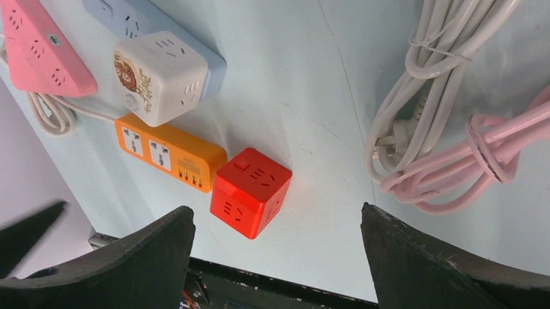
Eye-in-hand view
**Question:** Suppose someone rolled the pink power strip directly at the red cube socket. Would it head toward the left or right of the photo?
[1] right
[2] left
**Answer:** [1]

**Question:** Suppose the frame were flipped horizontally; would the pink power strip then be rightward of the red cube socket?
[1] no
[2] yes
**Answer:** [2]

**Question:** A caption banner slides in from one edge of the photo. From which edge, bottom or top, must it come to cover the red cube socket before the pink power strip?
[1] bottom
[2] top
**Answer:** [1]

